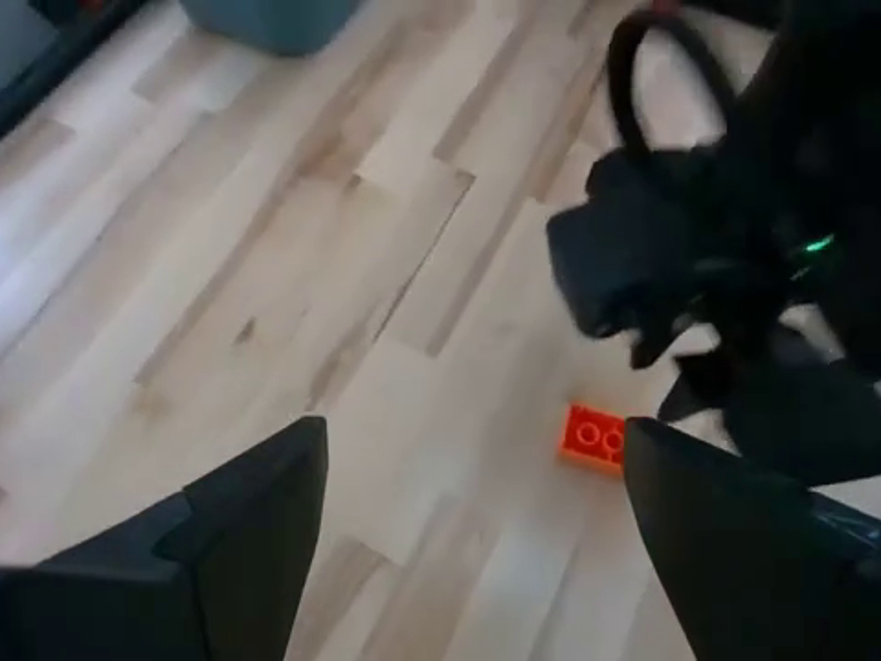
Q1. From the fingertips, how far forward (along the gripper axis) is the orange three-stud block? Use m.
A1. About 0.240m.

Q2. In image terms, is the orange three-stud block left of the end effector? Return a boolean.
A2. False

